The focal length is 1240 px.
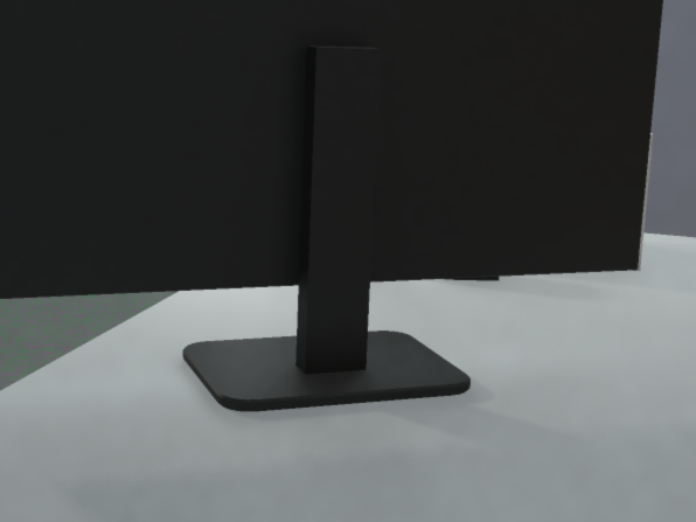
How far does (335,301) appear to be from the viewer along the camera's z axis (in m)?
1.034

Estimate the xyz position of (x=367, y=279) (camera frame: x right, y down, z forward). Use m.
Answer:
(0.016, 0.016, 1.039)

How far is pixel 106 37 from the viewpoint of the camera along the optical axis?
948mm

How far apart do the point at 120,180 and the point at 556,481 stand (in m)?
0.406

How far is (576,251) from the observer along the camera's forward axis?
3.726 feet

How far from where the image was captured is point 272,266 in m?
1.036

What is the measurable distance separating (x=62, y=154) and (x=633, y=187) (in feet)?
1.699

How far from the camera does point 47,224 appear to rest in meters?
0.963

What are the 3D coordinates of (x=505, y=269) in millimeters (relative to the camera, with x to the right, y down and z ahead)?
(141, 7, 1114)

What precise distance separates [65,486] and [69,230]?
0.767 ft

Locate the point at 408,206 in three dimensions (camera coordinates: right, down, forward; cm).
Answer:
(5.2, -4.7, 106.7)

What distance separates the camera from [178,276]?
1009 mm

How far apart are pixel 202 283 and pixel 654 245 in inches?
34.27

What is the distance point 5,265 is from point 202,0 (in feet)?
0.840

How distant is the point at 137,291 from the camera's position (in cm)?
100.0

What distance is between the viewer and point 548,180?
1.109m

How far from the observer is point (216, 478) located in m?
0.839

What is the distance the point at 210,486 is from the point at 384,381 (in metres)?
0.243
